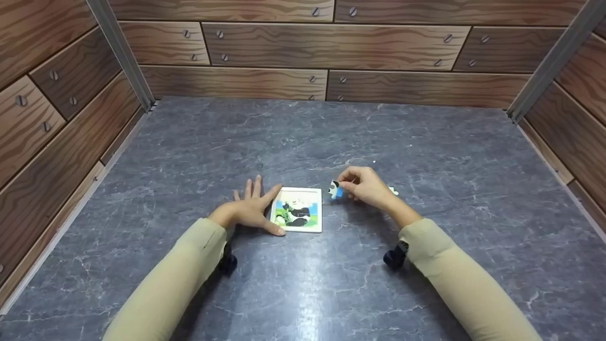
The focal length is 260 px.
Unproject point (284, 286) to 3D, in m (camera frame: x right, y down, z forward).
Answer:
(-0.015, 0.218, 0.461)

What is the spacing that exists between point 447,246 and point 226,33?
0.714 meters

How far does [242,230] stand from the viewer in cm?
53.9

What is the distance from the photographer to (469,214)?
557mm

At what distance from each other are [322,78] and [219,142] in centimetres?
36.3

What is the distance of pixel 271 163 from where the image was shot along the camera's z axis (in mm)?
657

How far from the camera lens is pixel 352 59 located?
742 mm

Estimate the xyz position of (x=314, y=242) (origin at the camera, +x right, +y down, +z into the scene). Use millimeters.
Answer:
(43, 156, 517)

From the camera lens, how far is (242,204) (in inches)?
19.39

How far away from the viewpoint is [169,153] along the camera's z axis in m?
0.688

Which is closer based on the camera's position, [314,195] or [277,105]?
[314,195]

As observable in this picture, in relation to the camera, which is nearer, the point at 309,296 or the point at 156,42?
the point at 309,296

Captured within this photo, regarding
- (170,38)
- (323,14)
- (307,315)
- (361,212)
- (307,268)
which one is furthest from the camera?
(170,38)

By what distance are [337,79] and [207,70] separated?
399 mm

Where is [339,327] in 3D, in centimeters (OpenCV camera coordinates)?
(7.6, 26.6, 42.0)

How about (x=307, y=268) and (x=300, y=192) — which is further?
(x=300, y=192)

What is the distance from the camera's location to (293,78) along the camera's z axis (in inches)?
31.31

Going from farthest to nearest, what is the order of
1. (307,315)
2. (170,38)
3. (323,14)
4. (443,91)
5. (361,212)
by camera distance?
(443,91), (170,38), (323,14), (361,212), (307,315)

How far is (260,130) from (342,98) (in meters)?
0.294

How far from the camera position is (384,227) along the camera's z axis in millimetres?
534

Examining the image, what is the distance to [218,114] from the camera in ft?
2.609

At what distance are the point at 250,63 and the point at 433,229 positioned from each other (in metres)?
0.646

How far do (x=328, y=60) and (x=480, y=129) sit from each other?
478 millimetres
